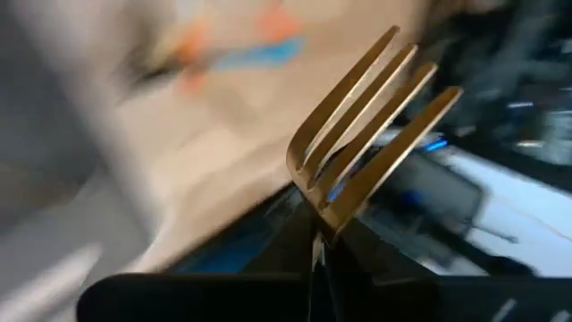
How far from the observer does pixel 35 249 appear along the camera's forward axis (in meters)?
0.212

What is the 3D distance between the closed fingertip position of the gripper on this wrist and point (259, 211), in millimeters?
316

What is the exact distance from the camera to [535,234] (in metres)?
1.235

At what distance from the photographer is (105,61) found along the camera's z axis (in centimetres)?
19.5

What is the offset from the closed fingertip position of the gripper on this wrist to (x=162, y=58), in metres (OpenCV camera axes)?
(-0.108, -0.100, 0.113)

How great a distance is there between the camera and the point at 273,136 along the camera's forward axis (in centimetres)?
37.7

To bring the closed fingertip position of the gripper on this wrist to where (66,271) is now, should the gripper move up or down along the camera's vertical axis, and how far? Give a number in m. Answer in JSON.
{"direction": "down", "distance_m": 0.070}

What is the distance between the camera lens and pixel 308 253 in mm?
67

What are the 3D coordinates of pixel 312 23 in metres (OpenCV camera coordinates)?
(0.028, -0.165, 0.340)

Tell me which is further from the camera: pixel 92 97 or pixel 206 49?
pixel 206 49

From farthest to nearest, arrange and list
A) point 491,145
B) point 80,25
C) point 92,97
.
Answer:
1. point 491,145
2. point 92,97
3. point 80,25

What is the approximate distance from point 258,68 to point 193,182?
13.9cm

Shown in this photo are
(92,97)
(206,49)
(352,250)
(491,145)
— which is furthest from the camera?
(491,145)

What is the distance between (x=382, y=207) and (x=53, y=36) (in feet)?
2.619

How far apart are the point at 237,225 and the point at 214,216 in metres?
0.051

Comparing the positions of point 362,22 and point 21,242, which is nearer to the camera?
point 21,242

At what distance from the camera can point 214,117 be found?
0.947 ft

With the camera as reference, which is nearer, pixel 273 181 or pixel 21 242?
pixel 21 242

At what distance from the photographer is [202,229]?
13.69 inches

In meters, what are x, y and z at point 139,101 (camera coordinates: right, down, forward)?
(-0.116, -0.049, 0.224)

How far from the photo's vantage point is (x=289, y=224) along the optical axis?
0.278 feet

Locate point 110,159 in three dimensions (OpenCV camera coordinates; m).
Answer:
(-0.141, -0.003, 0.227)

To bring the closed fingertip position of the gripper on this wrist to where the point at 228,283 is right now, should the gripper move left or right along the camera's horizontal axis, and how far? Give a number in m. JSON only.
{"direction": "left", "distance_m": 0.017}

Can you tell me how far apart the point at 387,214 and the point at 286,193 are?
47.1 cm

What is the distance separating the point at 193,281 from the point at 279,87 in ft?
1.077

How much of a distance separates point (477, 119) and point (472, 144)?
0.055m

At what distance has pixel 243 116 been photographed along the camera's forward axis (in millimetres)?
319
